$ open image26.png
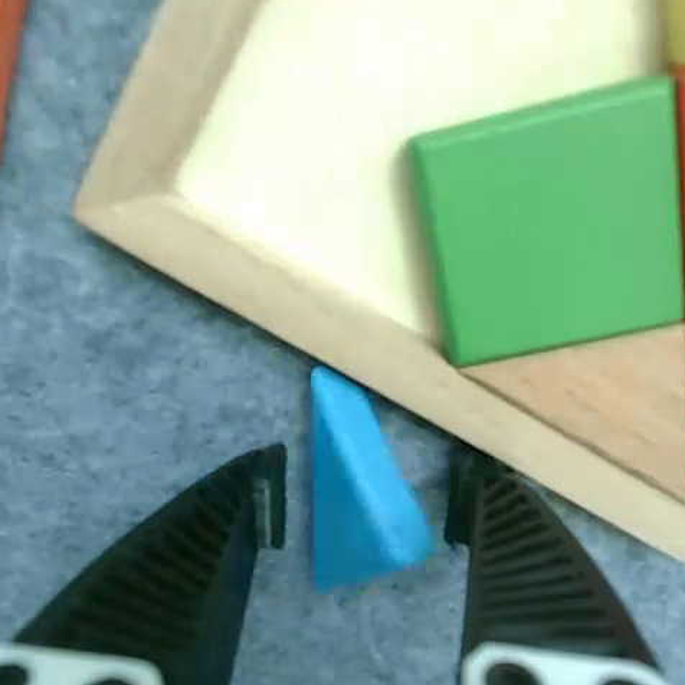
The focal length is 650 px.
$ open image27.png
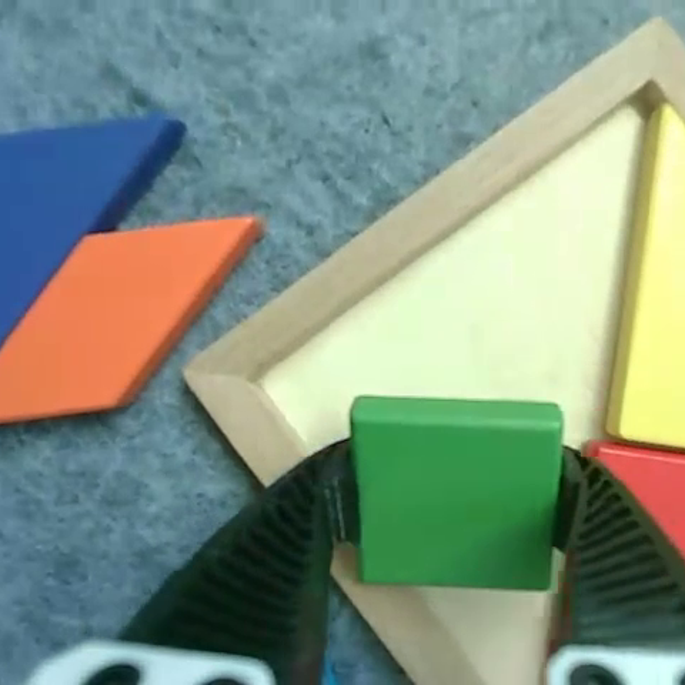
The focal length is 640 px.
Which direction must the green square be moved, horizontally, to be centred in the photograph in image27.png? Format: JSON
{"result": "left"}
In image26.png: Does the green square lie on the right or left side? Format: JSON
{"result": "right"}
